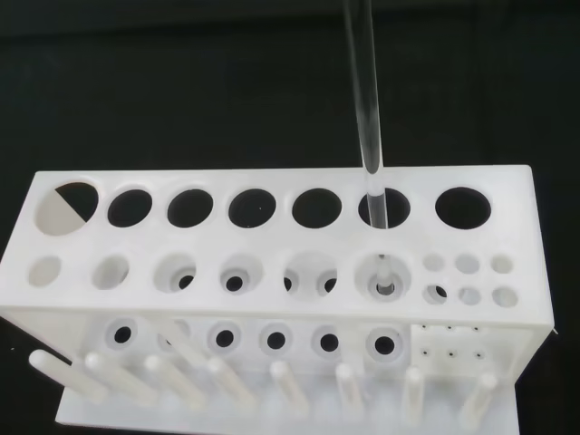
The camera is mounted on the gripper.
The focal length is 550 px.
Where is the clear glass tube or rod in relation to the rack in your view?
It is above the rack, with its lower end over or in one of the holes towards the right.

Would pixel (497, 94) be farther from the viewpoint than the white test tube rack at pixel (272, 245)? Yes or no?
yes

In this picture, how far from the camera is pixel (107, 248)? Tell me briefly.
Looks like 240 mm.

Could you work out the distance between the white test tube rack at pixel (272, 245) and pixel (97, 105)? Tell me briefly.
Estimated: 250 mm.

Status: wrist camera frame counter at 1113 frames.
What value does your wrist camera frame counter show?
1113 frames

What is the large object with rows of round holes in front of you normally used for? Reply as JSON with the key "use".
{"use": "holding test tubes upright"}

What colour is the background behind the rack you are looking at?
Black

I need to know which of pixel (452, 420) and pixel (400, 240) is farther from the camera. Tell me briefly.
Pixel (452, 420), by depth.

